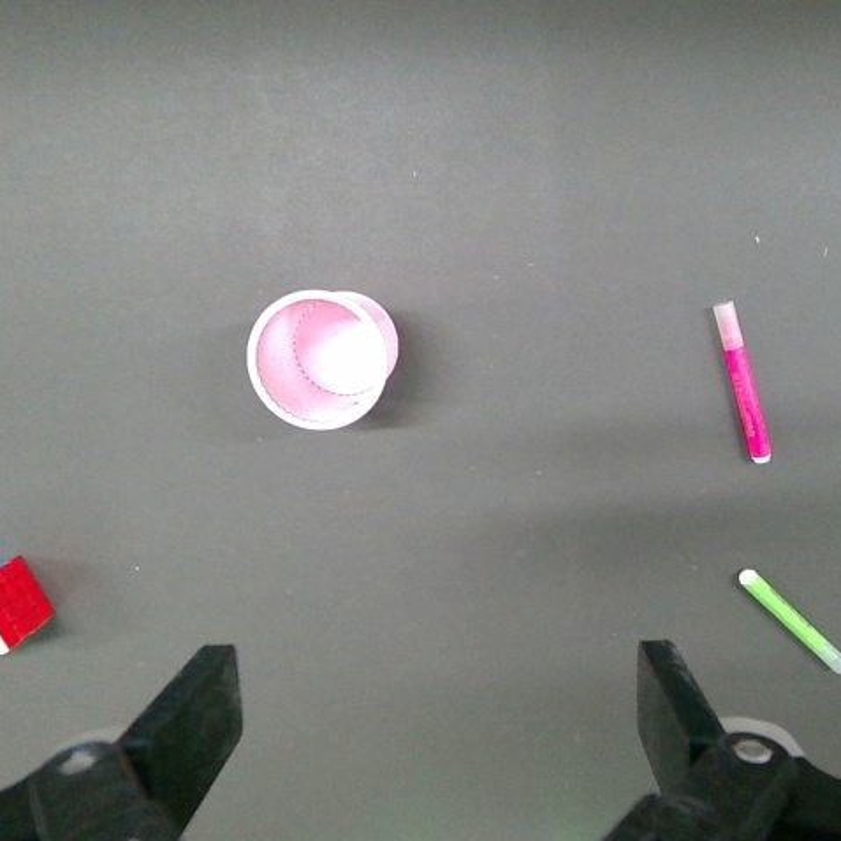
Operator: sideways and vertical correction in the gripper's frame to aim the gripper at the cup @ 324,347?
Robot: 11.3 centimetres left, 9.4 centimetres up
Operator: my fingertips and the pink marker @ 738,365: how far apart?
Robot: 43.5 centimetres
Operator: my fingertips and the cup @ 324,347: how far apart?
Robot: 39.7 centimetres
